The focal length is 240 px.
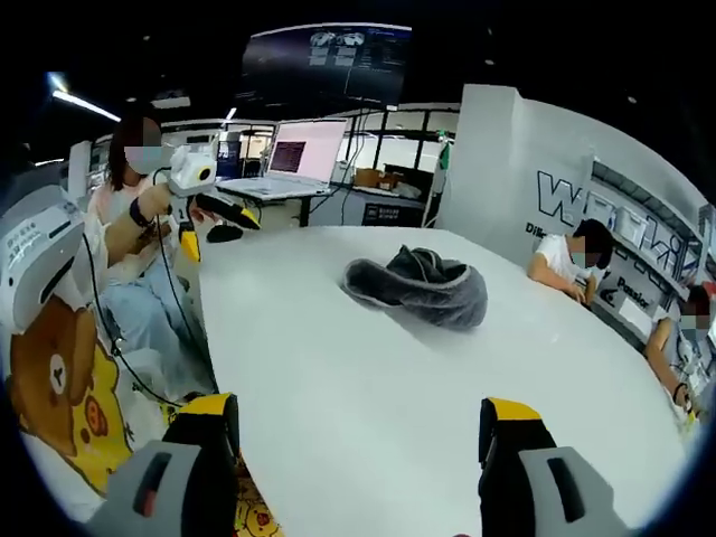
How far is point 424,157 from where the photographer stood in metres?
3.369

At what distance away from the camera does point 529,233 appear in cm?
203.8

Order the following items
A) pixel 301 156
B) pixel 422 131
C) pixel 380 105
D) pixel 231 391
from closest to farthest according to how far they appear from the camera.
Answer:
pixel 231 391 < pixel 380 105 < pixel 301 156 < pixel 422 131

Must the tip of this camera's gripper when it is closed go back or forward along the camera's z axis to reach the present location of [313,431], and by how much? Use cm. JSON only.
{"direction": "forward", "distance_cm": 5.9}

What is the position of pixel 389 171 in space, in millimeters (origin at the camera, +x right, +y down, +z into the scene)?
(508, -1976, 3680)

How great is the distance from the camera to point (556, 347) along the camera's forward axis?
380 millimetres

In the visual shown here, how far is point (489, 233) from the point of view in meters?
2.377

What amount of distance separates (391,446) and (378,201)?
2358 mm

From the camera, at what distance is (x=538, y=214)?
1914 millimetres

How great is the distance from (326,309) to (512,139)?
290.0cm

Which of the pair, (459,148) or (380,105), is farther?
(459,148)

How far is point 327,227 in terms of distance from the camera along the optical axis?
0.776 meters

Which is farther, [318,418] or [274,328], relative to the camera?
[274,328]

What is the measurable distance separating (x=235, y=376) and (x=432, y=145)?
4059 millimetres

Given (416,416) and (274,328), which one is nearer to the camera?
(416,416)

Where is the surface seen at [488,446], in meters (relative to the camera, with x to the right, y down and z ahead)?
(0.051, 0.064, 0.068)

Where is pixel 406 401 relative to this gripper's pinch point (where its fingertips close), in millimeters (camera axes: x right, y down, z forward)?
(40, 72, 110)

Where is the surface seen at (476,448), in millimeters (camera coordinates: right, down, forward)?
(123, 171, 185)

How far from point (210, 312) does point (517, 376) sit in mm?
475

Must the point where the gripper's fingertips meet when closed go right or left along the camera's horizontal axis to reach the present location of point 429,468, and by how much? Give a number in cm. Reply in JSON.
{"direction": "right", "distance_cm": 5.3}

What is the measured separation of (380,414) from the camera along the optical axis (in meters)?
0.217

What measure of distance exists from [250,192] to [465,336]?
0.582 m

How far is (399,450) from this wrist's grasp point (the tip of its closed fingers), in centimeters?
11.5

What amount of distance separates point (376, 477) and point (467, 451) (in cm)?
10.0

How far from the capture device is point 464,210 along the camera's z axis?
252.7 cm

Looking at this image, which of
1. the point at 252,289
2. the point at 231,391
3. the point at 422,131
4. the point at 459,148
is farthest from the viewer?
the point at 422,131

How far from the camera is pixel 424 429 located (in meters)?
0.206
